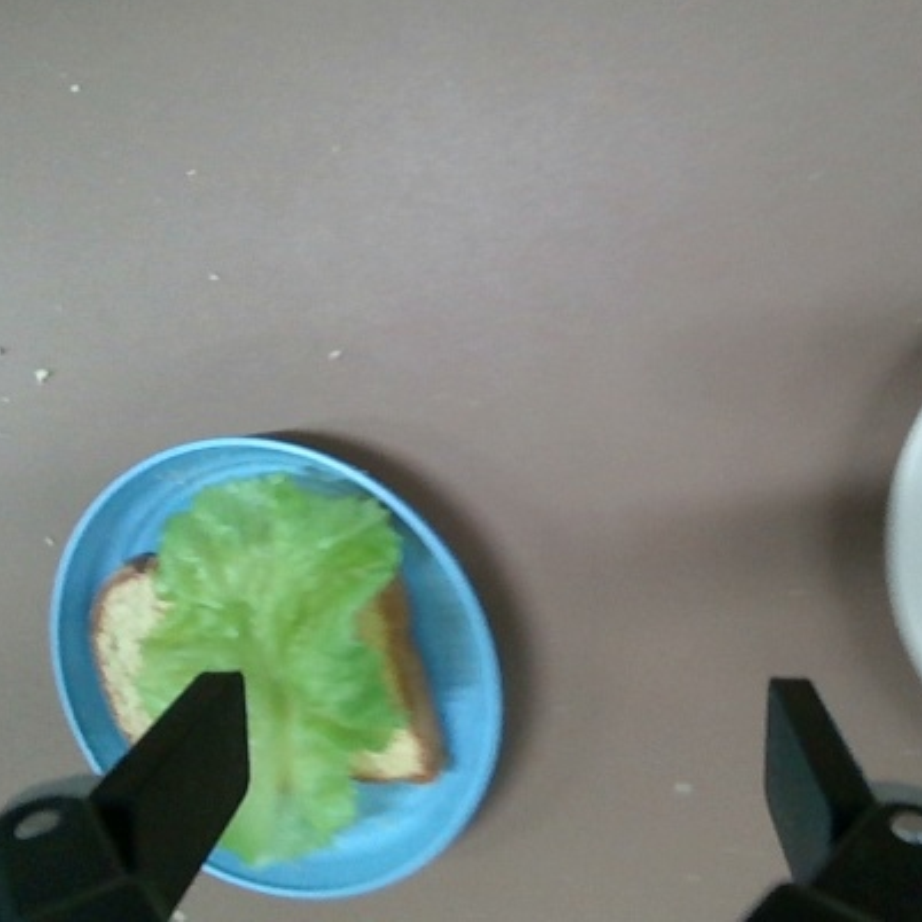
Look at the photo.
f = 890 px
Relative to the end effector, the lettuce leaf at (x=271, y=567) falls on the left.
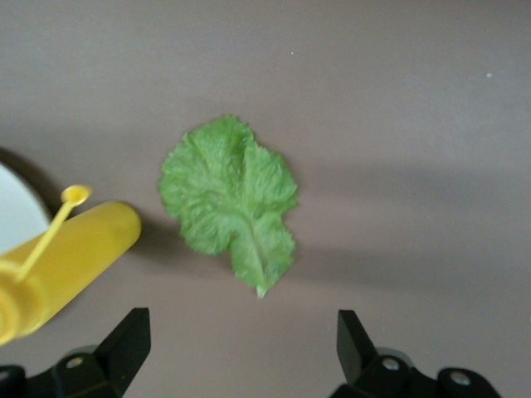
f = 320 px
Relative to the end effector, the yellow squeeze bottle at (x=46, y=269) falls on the left.
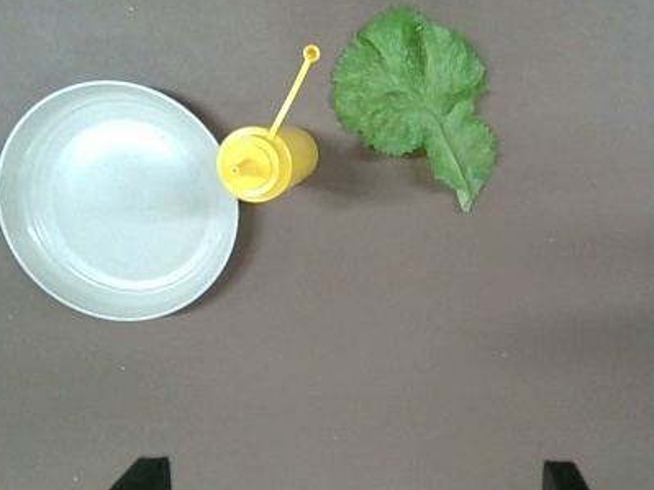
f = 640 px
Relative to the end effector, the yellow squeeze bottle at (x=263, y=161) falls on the left.
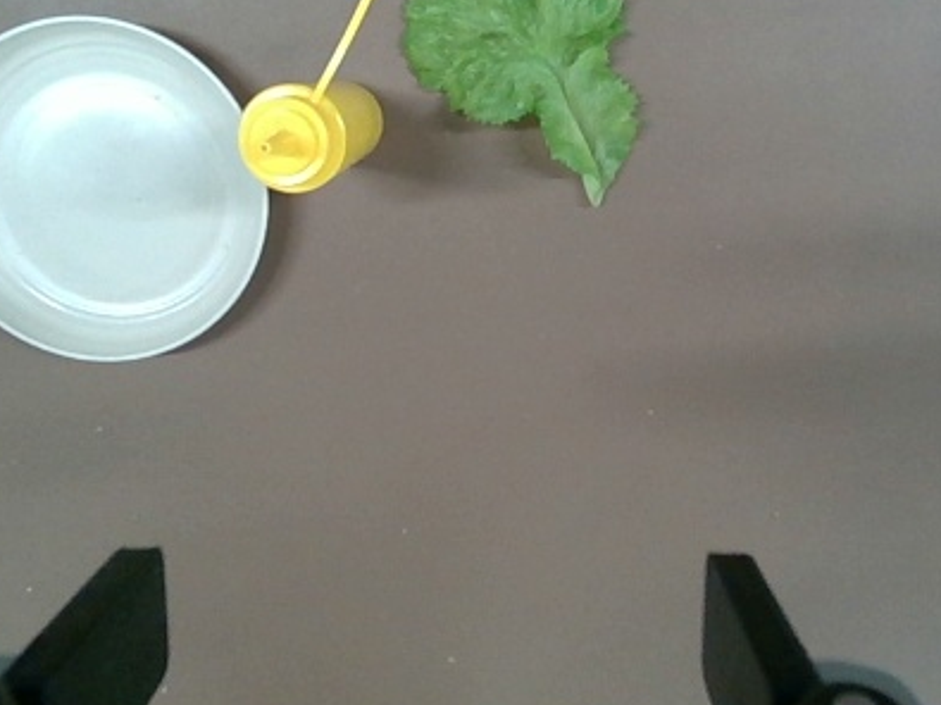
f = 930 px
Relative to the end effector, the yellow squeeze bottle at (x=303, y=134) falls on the left.
